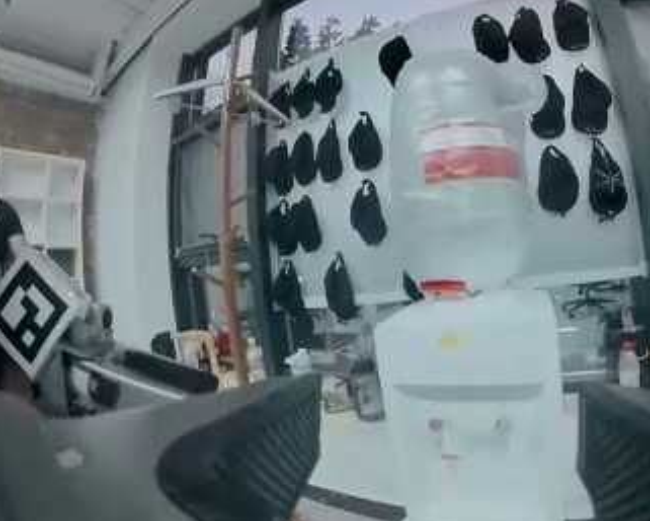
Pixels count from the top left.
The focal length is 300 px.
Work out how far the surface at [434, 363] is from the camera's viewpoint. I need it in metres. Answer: about 0.46 m
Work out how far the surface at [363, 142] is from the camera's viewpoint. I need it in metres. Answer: about 1.28 m
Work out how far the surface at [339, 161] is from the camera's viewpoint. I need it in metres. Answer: about 1.38 m
